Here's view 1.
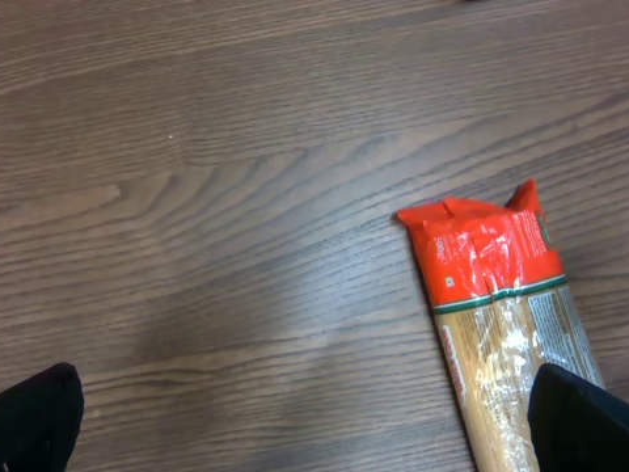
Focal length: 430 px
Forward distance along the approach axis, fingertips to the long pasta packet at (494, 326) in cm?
Around 13.0cm.
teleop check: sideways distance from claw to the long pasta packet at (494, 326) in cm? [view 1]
11.6cm to the right.
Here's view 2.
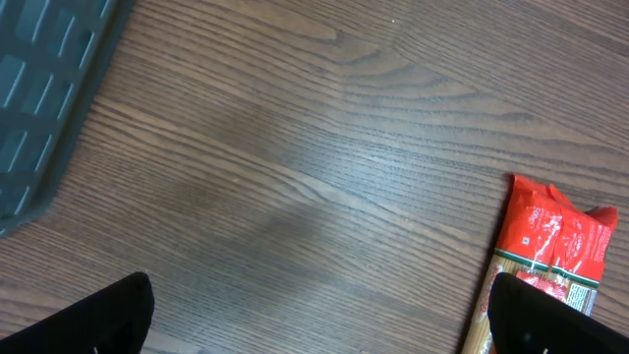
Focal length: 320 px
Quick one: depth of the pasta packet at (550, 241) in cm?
Around 24.8cm.
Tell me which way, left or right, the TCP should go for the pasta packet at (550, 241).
Right.
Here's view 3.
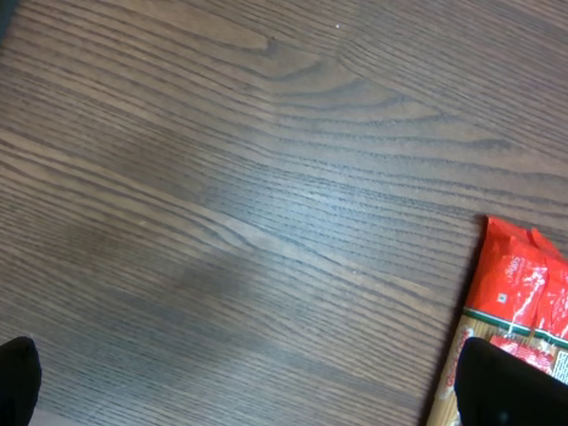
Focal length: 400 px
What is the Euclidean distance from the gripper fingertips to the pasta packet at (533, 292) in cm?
Around 24.2cm.
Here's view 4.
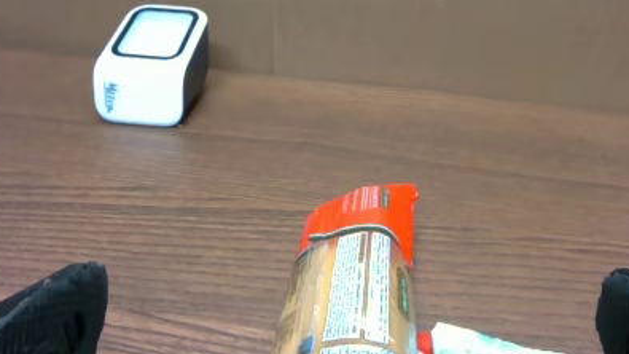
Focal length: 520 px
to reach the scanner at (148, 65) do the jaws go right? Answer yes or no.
No.
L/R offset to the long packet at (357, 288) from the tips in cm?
0.1cm to the right.
